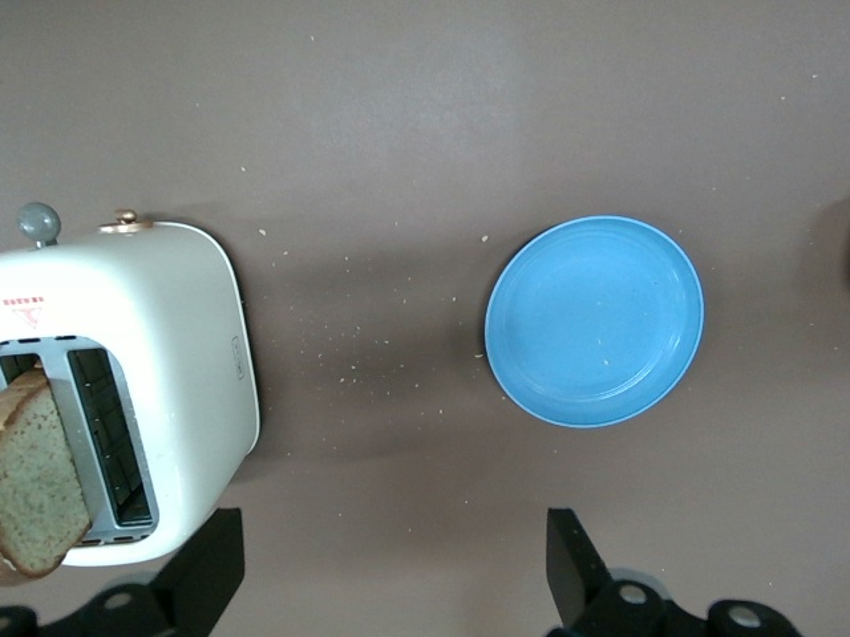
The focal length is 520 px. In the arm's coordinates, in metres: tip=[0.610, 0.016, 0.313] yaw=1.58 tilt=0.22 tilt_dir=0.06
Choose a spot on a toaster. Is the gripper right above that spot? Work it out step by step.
Toaster: at (128, 315)
Where the gripper would land: (413, 285)
Offset right in the image ~ -0.172 m
Offset up in the image ~ 0.023 m, ignoring height (the point only appears below the landing spot because of the viewpoint)
Image right, in the arm's axes = (cos(yaw), sin(yaw)) = (cos(1.58), sin(1.58)) = (-0.009, 1.000)
Image up, in the arm's axes = (-sin(yaw), cos(yaw)) = (-1.000, -0.009)
Move = offset right * image right + offset up * image up = -0.172 * (-0.009, 1.000) + 0.023 * (-1.000, -0.009) = (-0.021, -0.172) m
Goal = tip + move = (0.610, 0.016) + (-0.021, -0.172) = (0.589, -0.156) m
Distance to move = sqrt((-0.021)**2 + (-0.172)**2) = 0.173 m
Lined up (within 0.02 m)? 0.173 >= 0.02, so no
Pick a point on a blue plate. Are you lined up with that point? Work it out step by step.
Blue plate: at (594, 321)
Where the gripper would land: (413, 285)
Offset right in the image ~ 0.167 m
Offset up in the image ~ -0.037 m
Image right, in the arm's axes = (cos(yaw), sin(yaw)) = (cos(1.58), sin(1.58)) = (-0.009, 1.000)
Image up, in the arm's axes = (-sin(yaw), cos(yaw)) = (-1.000, -0.009)
Move = offset right * image right + offset up * image up = 0.167 * (-0.009, 1.000) + (-0.037) * (-1.000, -0.009) = (0.035, 0.167) m
Goal = tip + move = (0.610, 0.016) + (0.035, 0.167) = (0.645, 0.183) m
Distance to move = sqrt(0.035**2 + 0.167**2) = 0.171 m
Lined up (within 0.02 m)? 0.171 >= 0.02, so no
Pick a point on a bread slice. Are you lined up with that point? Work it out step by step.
Bread slice: at (45, 520)
Where the gripper would land: (413, 285)
Offset right in the image ~ -0.221 m
Offset up in the image ~ -0.093 m
Image right, in the arm's axes = (cos(yaw), sin(yaw)) = (cos(1.58), sin(1.58)) = (-0.009, 1.000)
Image up, in the arm's axes = (-sin(yaw), cos(yaw)) = (-1.000, -0.009)
Move = offset right * image right + offset up * image up = -0.221 * (-0.009, 1.000) + (-0.093) * (-1.000, -0.009) = (0.095, -0.220) m
Goal = tip + move = (0.610, 0.016) + (0.095, -0.220) = (0.705, -0.204) m
Distance to move = sqrt(0.095**2 + (-0.220)**2) = 0.240 m
Lined up (within 0.02 m)? 0.240 >= 0.02, so no
